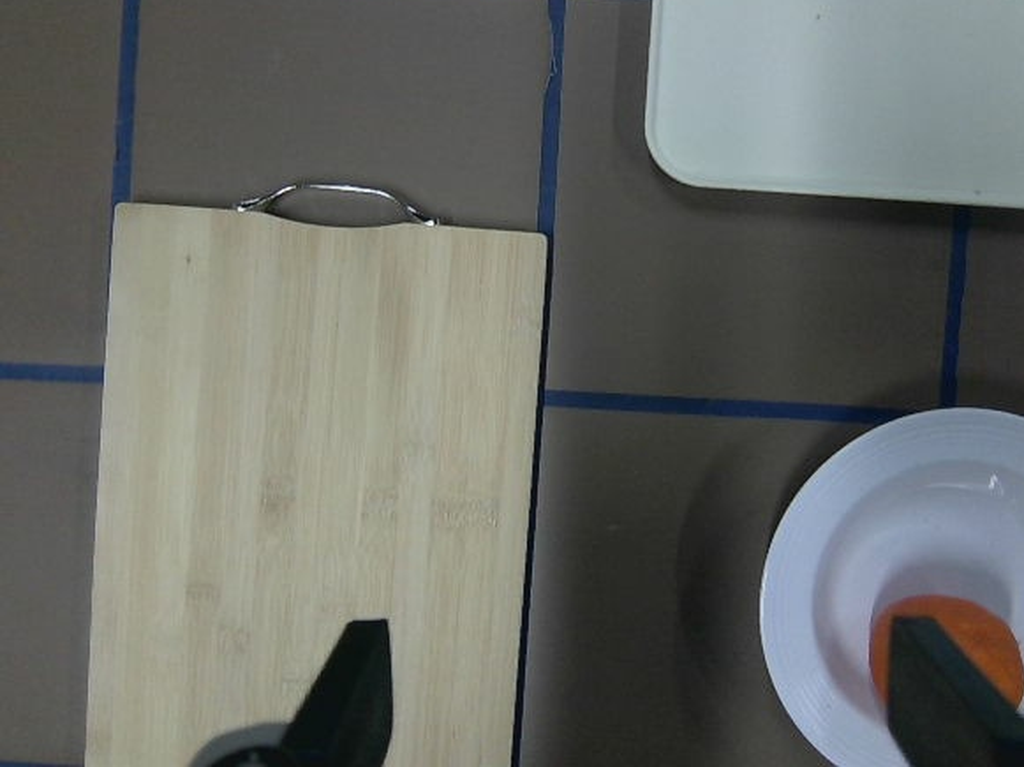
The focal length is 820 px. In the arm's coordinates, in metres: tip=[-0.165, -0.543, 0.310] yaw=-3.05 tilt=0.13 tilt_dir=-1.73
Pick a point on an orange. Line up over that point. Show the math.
Orange: pixel (984, 639)
Going straight down, the gripper lands at: (578, 451)
Offset right in the picture ≈ 0.206 m
Offset up in the picture ≈ -0.096 m
Picture right, in the arm's axes = (cos(yaw), sin(yaw)) = (cos(-3.05), sin(-3.05)) = (-0.996, -0.091)
Picture up, in the arm's axes = (-sin(yaw), cos(yaw)) = (0.091, -0.996)
Move = offset right * picture right + offset up * picture up = 0.206 * (-0.996, -0.091) + (-0.096) * (0.091, -0.996) = (-0.214, 0.077) m
Goal = tip + move = (-0.165, -0.543) + (-0.214, 0.077) = (-0.379, -0.466) m
Distance to move = sqrt((-0.214)^2 + 0.077^2) = 0.227 m
Lined up already (within 0.02 m)? 0.227 >= 0.02, so no
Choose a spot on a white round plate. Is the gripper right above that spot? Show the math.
White round plate: pixel (973, 503)
Going straight down, the gripper lands at: (578, 451)
Offset right in the picture ≈ 0.229 m
Offset up in the picture ≈ -0.036 m
Picture right, in the arm's axes = (cos(yaw), sin(yaw)) = (cos(-3.05), sin(-3.05)) = (-0.996, -0.091)
Picture up, in the arm's axes = (-sin(yaw), cos(yaw)) = (0.091, -0.996)
Move = offset right * picture right + offset up * picture up = 0.229 * (-0.996, -0.091) + (-0.036) * (0.091, -0.996) = (-0.231, 0.015) m
Goal = tip + move = (-0.165, -0.543) + (-0.231, 0.015) = (-0.396, -0.528) m
Distance to move = sqrt((-0.231)^2 + 0.015^2) = 0.231 m
Lined up (within 0.02 m)? 0.231 >= 0.02, so no
